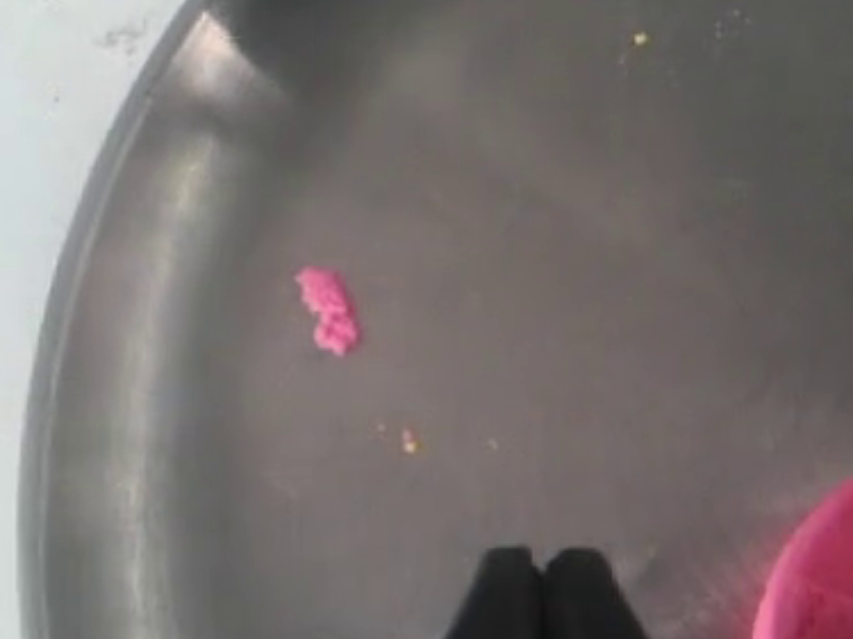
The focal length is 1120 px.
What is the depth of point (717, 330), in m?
0.173
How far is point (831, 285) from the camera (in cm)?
17.4
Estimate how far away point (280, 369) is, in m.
0.174
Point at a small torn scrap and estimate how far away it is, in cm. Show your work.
Pixel: (321, 292)
Endpoints: (317, 269), (343, 354)
Span in the image = sqrt((343 - 317)^2 + (354 - 269)^2) = 89 px
True span ≈ 1.4 cm
Distance = focal length * true span / span in the image = 1120 * 1.4 / 89 = 17.6 cm
